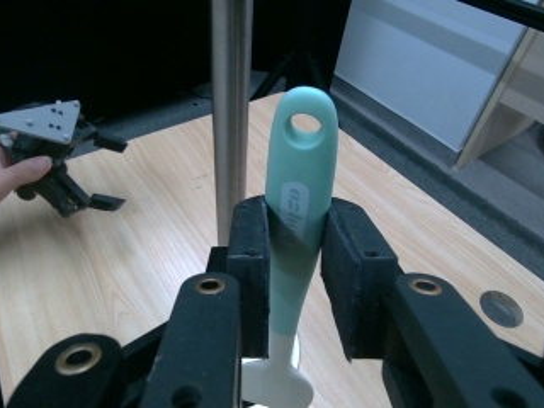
**Depth reading at the spot at (x=7, y=293)? Use m.**
0.42 meters

**closer one? the spot at (x=531, y=79) / the spot at (x=33, y=179)**
the spot at (x=33, y=179)

**Would you say the spot at (x=345, y=119) or the spot at (x=9, y=22) is farther from the camera?**
the spot at (x=345, y=119)

